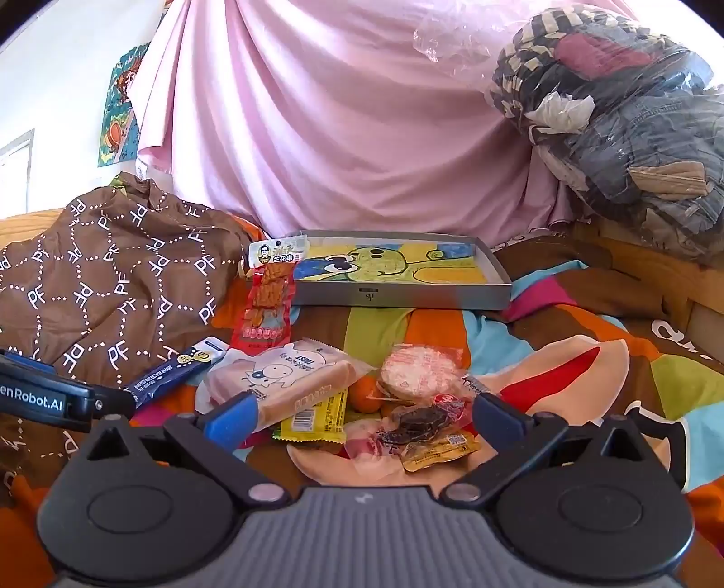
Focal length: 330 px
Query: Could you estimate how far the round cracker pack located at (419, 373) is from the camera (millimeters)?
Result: 310 mm
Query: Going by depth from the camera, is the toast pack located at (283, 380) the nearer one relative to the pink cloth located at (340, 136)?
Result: yes
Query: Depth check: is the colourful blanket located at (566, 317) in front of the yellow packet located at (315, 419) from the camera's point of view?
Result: no
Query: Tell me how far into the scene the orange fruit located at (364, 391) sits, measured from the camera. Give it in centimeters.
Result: 31.1 cm
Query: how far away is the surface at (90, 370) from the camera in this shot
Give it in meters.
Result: 0.255 m
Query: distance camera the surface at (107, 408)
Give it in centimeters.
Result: 12.9 cm
